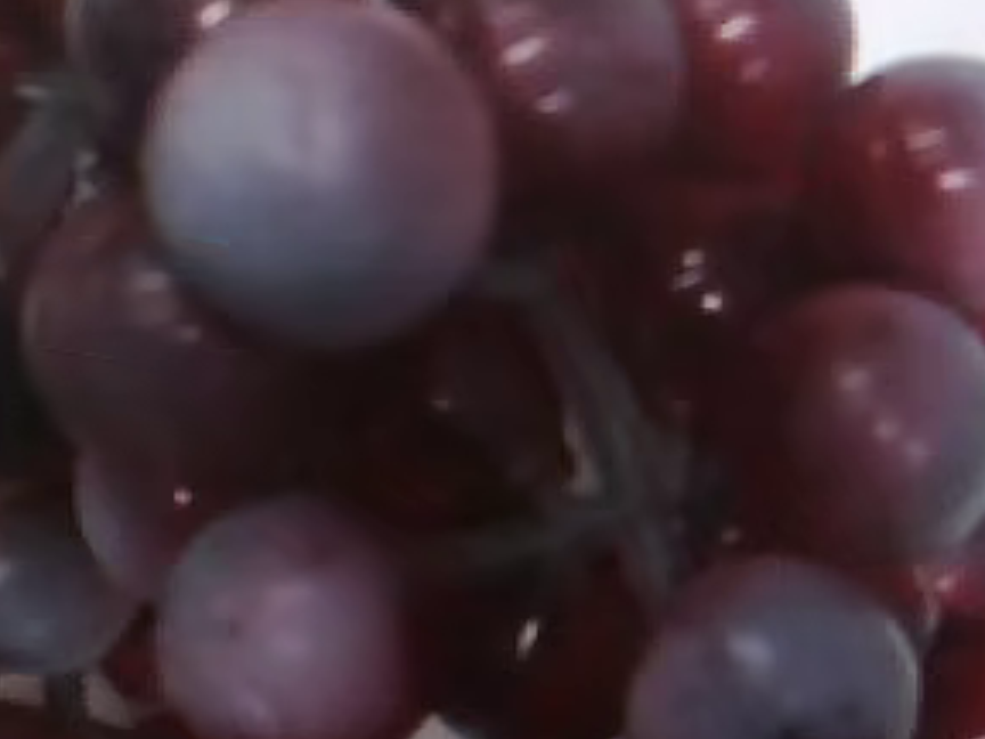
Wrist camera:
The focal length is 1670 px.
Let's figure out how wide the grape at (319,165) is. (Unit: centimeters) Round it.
Probably around 2 centimeters.

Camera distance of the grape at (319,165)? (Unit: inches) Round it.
Maybe 4 inches.

